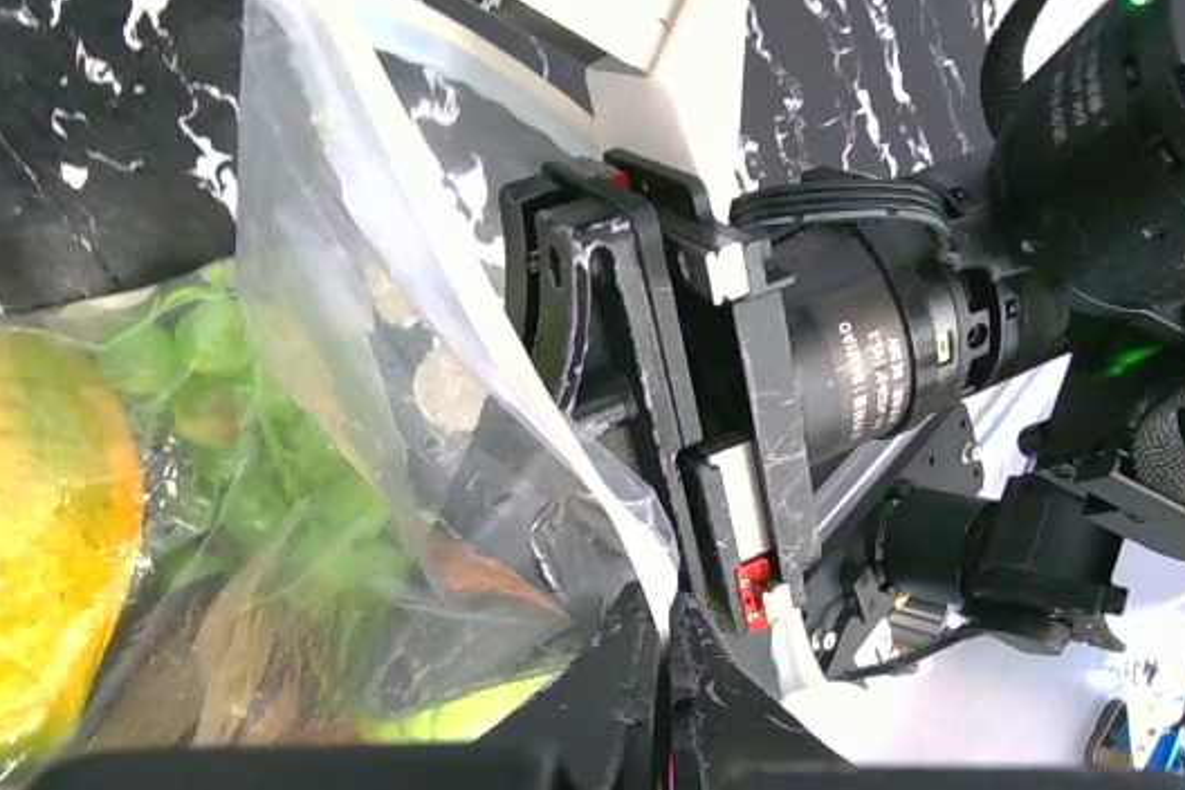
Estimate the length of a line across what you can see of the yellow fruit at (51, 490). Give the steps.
Actual size: about 10.8 cm
Edges: (51, 337), (51, 743)
Apparent size = 743 - 337 = 406 px
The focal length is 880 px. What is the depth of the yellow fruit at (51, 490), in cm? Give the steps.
Distance from the camera = focal length * actual size / apparent size = 880 * 10.8 / 406 = 23.4 cm
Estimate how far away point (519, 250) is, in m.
0.180
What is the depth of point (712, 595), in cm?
18.7
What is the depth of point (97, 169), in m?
0.244
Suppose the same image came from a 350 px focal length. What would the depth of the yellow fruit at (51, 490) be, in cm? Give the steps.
Distance from the camera = focal length * actual size / apparent size = 350 * 10.8 / 406 = 9.3 cm
